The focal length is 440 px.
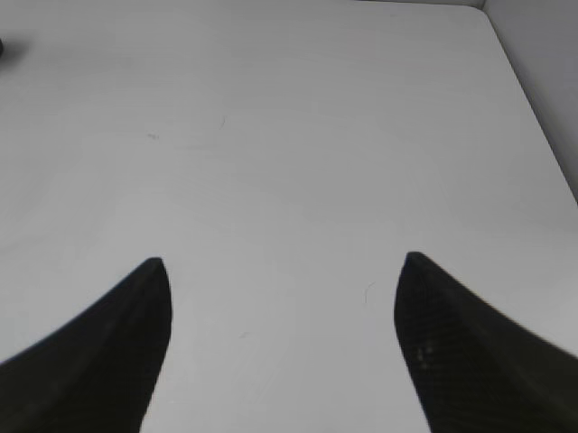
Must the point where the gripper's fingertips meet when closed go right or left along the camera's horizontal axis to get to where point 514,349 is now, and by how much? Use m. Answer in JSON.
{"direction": "right", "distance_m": 0.039}

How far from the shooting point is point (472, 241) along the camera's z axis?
0.383m

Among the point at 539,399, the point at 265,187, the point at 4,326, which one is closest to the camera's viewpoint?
the point at 539,399

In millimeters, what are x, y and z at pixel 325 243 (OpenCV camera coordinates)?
(29, 37, 375)

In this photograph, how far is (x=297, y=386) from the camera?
1.000 ft

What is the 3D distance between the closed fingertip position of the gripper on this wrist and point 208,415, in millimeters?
212

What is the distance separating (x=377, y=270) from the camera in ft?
1.187

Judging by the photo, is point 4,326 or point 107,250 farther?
point 107,250

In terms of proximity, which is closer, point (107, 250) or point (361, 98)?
point (107, 250)

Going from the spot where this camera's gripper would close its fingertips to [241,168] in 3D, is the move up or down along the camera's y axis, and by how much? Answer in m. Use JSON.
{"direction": "up", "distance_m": 0.056}

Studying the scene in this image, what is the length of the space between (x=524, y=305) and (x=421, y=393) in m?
0.288

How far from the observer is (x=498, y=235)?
1.273ft

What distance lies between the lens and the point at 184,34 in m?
0.545

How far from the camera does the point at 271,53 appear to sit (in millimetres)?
532

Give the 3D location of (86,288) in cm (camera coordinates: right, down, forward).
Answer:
(-15.6, 6.7, 34.1)

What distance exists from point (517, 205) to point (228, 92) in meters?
0.312

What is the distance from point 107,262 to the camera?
355 millimetres

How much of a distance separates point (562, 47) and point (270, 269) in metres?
0.391

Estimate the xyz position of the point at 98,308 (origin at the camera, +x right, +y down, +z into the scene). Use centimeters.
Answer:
(-3.9, 2.2, 9.0)

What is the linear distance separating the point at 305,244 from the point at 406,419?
0.487ft

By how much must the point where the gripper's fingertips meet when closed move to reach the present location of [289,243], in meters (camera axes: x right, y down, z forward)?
(0.000, 0.011, 0.253)

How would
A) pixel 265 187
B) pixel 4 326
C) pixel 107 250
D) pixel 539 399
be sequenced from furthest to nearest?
pixel 265 187, pixel 107 250, pixel 4 326, pixel 539 399

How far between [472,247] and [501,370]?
331mm

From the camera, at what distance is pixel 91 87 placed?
1.574 feet

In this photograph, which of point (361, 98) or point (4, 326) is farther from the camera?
point (361, 98)

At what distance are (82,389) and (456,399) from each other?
0.226 ft

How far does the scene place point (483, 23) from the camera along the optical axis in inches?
23.31
